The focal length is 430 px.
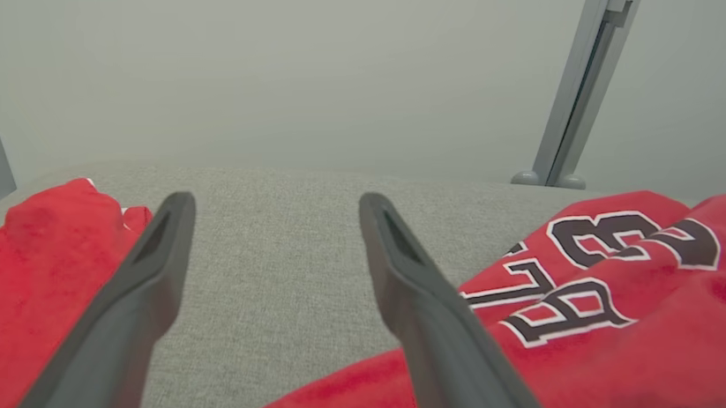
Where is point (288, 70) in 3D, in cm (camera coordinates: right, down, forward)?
(-11.3, -20.3, 63.8)

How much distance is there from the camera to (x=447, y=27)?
61.0cm

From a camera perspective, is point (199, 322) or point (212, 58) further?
point (212, 58)

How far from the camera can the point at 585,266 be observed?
0.888 ft

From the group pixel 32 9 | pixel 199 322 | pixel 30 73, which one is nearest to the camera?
pixel 199 322

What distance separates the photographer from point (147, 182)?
1.230 ft

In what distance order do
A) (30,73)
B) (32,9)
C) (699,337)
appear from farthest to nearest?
(30,73) → (32,9) → (699,337)

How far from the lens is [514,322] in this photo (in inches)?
8.02

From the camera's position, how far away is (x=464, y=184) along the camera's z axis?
42.5 centimetres

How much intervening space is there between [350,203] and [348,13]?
35.3cm

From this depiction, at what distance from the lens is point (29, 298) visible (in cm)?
19.8

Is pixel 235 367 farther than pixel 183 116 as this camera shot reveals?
No

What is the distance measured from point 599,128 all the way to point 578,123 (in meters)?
0.030

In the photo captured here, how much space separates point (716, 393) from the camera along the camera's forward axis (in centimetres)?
18.5

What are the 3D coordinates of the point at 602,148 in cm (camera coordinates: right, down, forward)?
(36.1, -8.6, 71.2)

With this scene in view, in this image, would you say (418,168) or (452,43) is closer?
(452,43)

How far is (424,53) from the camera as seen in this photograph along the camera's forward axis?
62.9 centimetres

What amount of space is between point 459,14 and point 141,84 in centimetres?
49.4

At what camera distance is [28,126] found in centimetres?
67.9

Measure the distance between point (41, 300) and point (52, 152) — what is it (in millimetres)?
669

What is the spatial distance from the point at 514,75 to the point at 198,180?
48.1 cm

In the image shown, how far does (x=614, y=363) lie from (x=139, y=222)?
0.900 ft

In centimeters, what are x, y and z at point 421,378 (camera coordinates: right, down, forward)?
(0.9, 2.9, 7.5)
